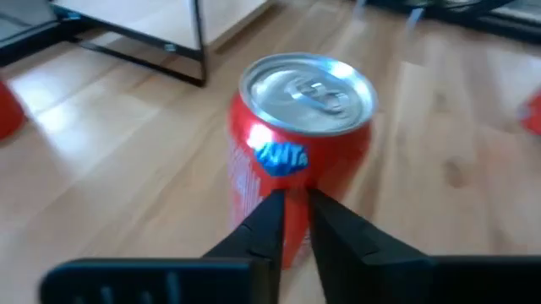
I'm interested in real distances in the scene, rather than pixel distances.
Pixel 308,113 and pixel 266,64 are 3 centimeters apart.
In the comparison between pixel 267,175 and pixel 323,259, the closer to the camera is pixel 323,259.
Pixel 308,113 lies at roughly 11 centimeters from the camera.
From the lens, pixel 266,64 is about 12 centimeters away.
Pixel 325,116 and pixel 323,259 sit about 5 centimeters from each other.
